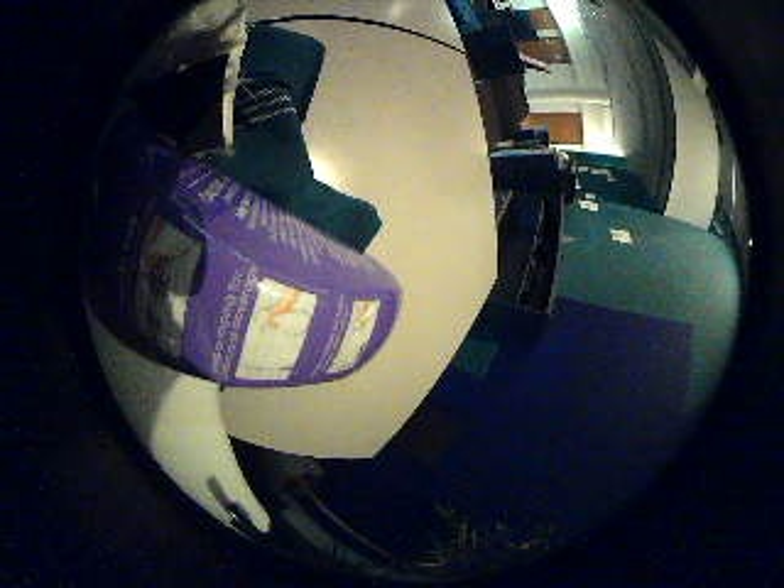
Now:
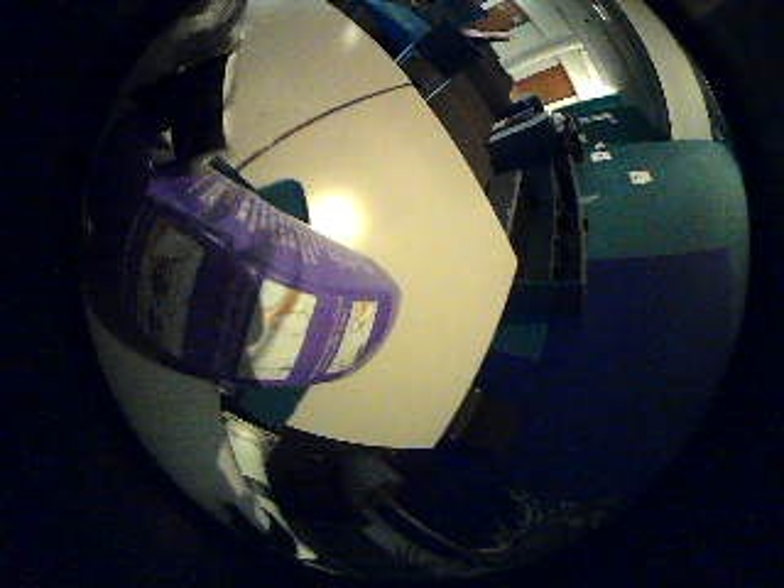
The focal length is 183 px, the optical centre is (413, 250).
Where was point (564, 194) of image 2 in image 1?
[546, 228]
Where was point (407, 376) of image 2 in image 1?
[367, 381]
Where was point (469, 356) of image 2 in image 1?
[434, 365]
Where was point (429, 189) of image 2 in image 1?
[450, 162]
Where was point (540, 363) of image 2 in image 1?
[485, 381]
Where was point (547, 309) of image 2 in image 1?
[505, 331]
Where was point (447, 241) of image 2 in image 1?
[450, 227]
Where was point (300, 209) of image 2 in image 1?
[301, 78]
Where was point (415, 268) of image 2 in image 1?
[412, 245]
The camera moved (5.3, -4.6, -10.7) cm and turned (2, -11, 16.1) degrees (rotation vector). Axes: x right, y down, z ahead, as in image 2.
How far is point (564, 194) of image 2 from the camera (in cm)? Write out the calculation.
In image 1: (546, 228)
Lens distortion: too large to triangulate
Depth by eye ≈ 163.3 cm
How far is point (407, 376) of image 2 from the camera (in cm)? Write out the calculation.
In image 1: (367, 381)
Lens distortion: too large to triangulate
Depth by eye ≈ 38.0 cm
